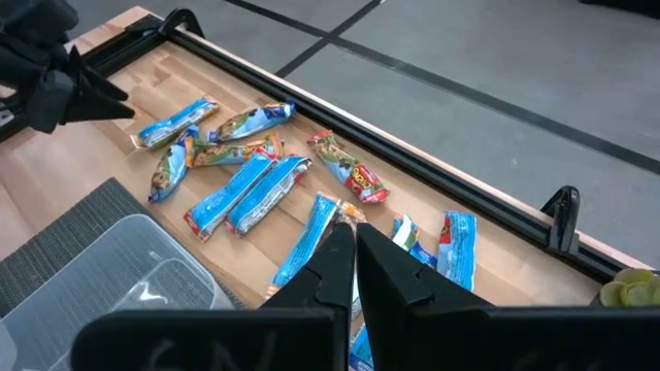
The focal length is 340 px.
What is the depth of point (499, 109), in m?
1.592
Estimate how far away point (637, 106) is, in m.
1.511
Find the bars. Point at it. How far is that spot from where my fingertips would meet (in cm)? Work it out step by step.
Where the fingertips would meet: at (360, 240), depth ≈ 10.9 cm
Bars: at (231, 194), depth ≈ 39.6 cm
Forward = object depth - fingertip depth = 39.6 - 10.9 = 28.7 cm
Right of the fingertips ≈ -12.4 cm
Down from the fingertips ≈ -0.5 cm
Distance = sqrt(forward^2 + right^2 + down^2) = sqrt(28.7^2 + (-12.4)^2 + (-0.5)^2) = 31.3 cm
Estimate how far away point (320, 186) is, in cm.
41.5
